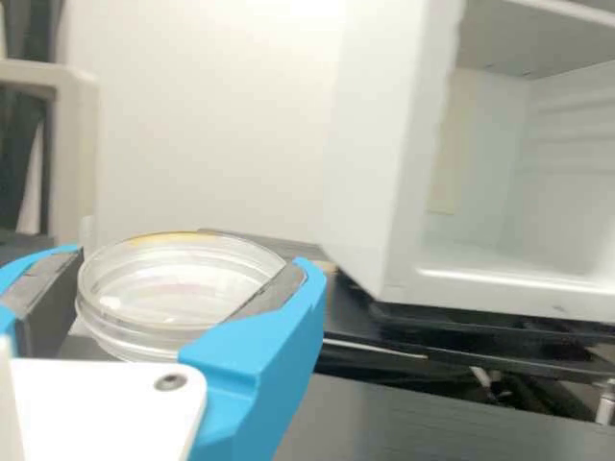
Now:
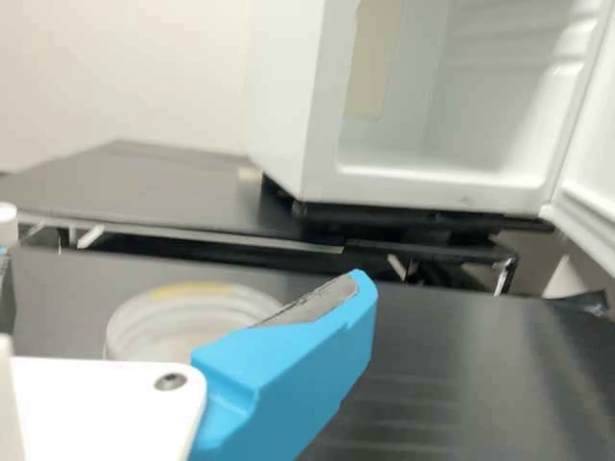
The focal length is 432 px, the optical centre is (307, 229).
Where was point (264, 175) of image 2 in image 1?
[339, 269]
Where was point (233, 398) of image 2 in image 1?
on the gripper
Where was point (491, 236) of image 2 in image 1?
[591, 349]
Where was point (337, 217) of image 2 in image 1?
[417, 320]
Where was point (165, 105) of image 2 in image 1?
[243, 198]
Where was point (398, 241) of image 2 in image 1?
[484, 351]
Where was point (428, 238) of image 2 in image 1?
[516, 347]
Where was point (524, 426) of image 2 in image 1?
out of view
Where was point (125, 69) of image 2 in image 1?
[211, 167]
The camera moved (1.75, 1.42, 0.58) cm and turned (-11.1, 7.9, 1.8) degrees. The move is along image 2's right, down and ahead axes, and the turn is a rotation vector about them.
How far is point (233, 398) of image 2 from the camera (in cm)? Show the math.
Same point in image 1: it moves with the camera, so can't triangulate
Estimated depth ≈ 6.8 cm
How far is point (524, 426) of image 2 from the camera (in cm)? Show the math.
Same point in image 1: out of view, so can't triangulate
Estimated depth ≈ 18.9 cm
